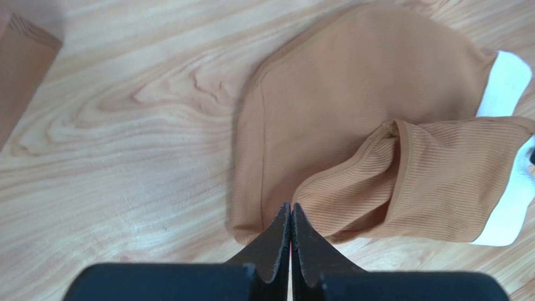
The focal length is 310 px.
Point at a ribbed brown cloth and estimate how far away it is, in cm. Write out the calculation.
Location: (366, 144)
Edge pixels: (238, 123), (533, 121)
Apparent size = √((533 − 238)² + (123 − 121)²) = 295 px
Actual size ≈ 20.2 cm
Depth = focal length × actual size / apparent size = 310 × 20.2 / 295 = 21.2 cm
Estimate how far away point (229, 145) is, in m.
0.22
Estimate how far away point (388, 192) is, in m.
0.22
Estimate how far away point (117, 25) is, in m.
0.19
